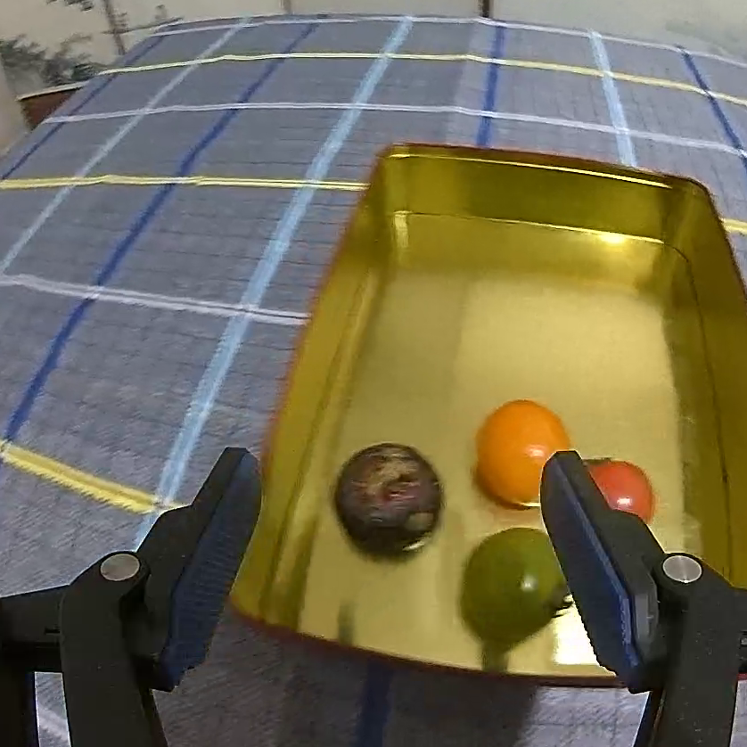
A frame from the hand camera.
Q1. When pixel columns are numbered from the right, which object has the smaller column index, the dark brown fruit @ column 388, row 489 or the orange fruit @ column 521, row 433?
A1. the orange fruit

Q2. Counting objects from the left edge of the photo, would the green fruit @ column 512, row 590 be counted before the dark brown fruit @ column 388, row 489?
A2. no

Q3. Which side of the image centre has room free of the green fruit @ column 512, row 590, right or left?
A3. left

